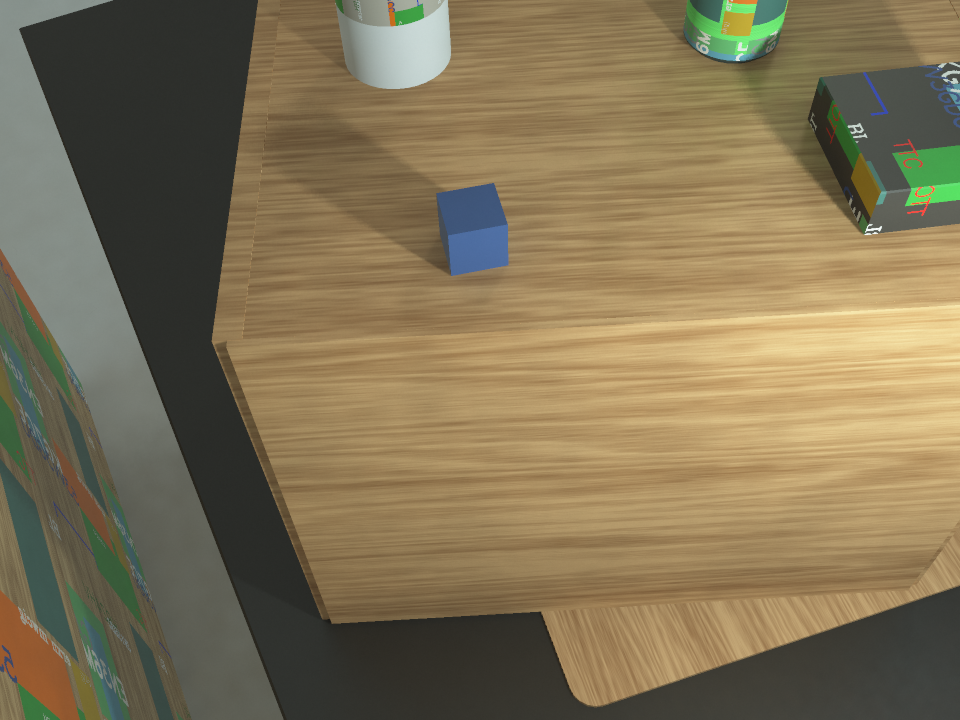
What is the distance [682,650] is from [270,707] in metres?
0.761

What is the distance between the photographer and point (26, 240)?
1.796 metres

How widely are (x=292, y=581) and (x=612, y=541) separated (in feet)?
0.805

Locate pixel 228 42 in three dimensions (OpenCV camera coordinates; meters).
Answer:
(-0.274, -0.346, 1.118)

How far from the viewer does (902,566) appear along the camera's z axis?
684mm

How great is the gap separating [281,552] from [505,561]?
0.631ft

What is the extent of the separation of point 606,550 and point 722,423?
0.491ft

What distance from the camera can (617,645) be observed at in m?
0.700

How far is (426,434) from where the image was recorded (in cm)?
52.5

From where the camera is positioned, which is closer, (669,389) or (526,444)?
(669,389)

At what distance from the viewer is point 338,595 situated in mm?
678

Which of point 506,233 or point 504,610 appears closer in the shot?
point 506,233

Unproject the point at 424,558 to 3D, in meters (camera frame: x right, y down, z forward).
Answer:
(-0.035, 0.124, 0.640)

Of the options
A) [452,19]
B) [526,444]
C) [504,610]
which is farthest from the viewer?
[504,610]

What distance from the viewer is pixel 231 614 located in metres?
1.371

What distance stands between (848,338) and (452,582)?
0.312m

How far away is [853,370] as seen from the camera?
497mm

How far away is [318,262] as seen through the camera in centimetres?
48.8

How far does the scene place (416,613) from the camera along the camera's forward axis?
708 mm

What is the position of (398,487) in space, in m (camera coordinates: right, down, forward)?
(-0.045, 0.070, 0.567)

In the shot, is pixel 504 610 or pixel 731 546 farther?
pixel 504 610

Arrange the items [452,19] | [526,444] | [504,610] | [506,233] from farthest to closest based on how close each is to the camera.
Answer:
[504,610]
[452,19]
[526,444]
[506,233]

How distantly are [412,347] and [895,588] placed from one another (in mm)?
436
